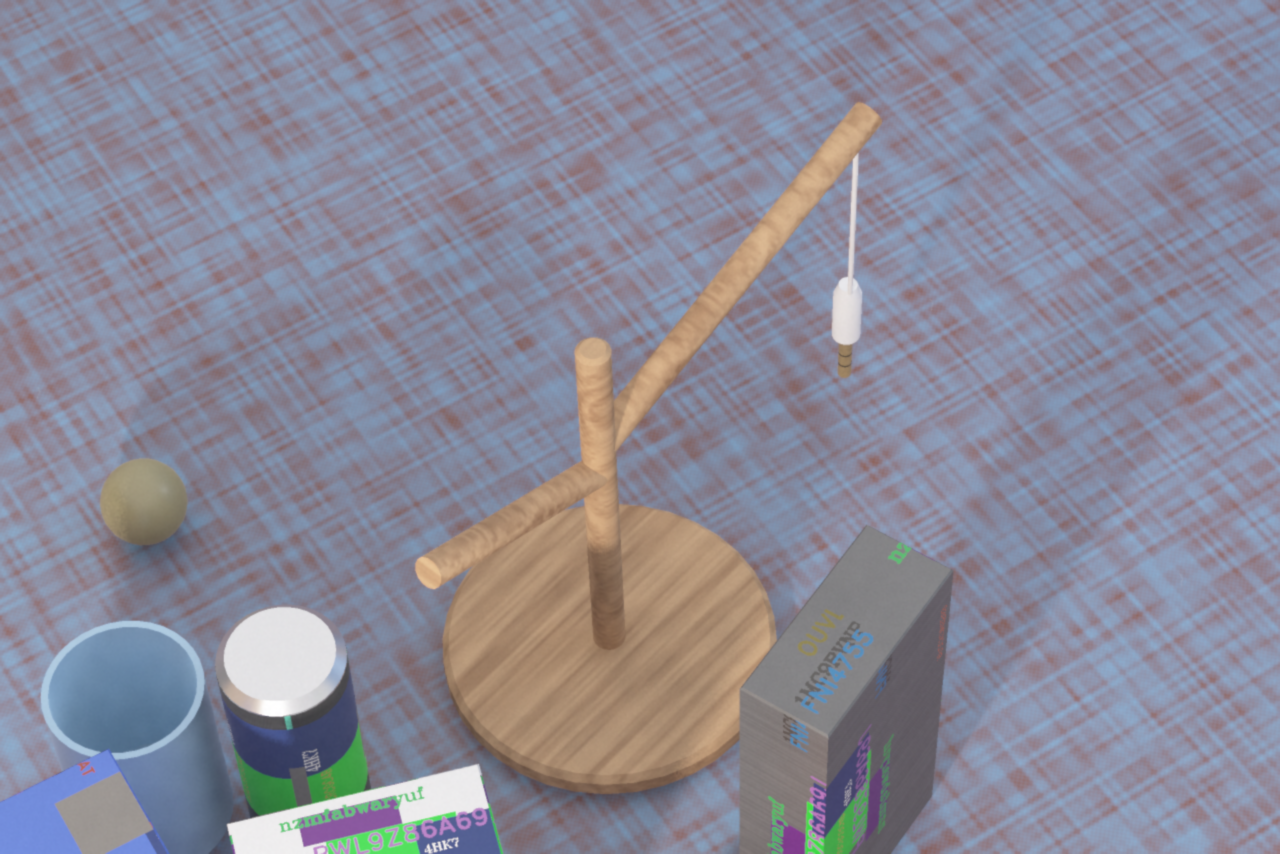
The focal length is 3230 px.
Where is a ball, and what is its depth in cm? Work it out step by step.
Position in the image: (143, 501)
Edge pixels: (100, 502), (187, 502)
Span in the image = 187 - 100 = 87 px
True span: about 3.9 cm
Distance = focal length * true span / span in the image = 3230 * 3.9 / 87 = 144.8 cm
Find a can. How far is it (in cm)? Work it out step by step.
Position in the image: (291, 709)
Edge pixels: (227, 720), (353, 690)
Span in the image = sqrt((353 - 227)^2 + (720 - 690)^2) = 130 px
True span: about 5.2 cm
Distance = focal length * true span / span in the image = 3230 * 5.2 / 130 = 129.2 cm
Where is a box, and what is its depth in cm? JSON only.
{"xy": [847, 708], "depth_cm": 122.7}
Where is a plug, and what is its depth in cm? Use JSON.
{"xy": [846, 323], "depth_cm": 145.9}
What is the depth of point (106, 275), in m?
1.592
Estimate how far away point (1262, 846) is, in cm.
138.6
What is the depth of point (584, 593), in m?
1.455
